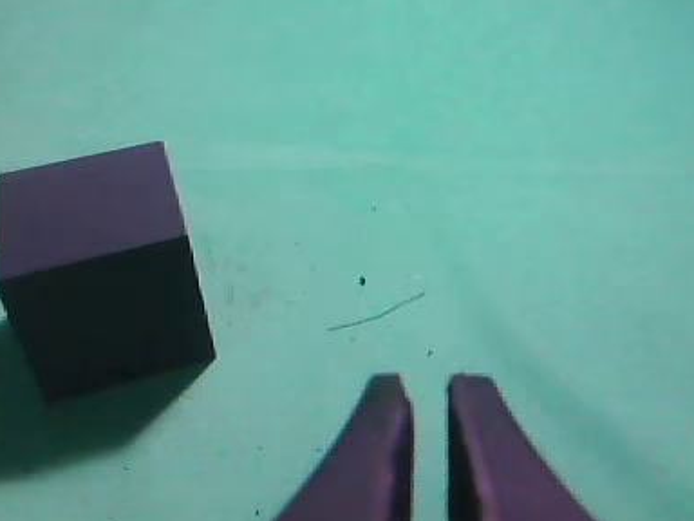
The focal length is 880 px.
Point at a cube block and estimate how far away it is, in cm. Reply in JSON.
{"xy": [96, 286], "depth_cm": 26.9}
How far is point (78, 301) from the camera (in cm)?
27.0
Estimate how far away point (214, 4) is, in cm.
52.1
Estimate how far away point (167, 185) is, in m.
0.291
